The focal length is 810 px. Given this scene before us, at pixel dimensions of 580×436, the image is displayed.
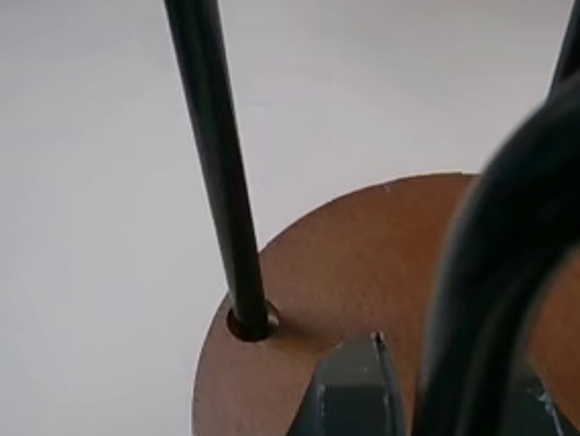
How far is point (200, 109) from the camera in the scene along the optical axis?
0.10 m

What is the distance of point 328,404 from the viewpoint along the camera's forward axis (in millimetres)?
74

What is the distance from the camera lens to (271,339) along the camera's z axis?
0.510 feet

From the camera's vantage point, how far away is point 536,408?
0.242ft

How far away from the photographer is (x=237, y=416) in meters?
0.15

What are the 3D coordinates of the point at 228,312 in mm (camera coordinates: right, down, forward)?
(-12, 19, 158)

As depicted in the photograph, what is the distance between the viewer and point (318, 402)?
0.244 ft

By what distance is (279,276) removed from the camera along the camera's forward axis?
16.3 cm

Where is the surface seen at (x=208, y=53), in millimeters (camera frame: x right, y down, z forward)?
(-9, -19, 96)

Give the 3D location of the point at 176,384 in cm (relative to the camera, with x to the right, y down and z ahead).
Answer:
(-2.3, 3.3, 16.1)

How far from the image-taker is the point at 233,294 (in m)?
0.14

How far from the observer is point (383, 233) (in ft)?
0.55
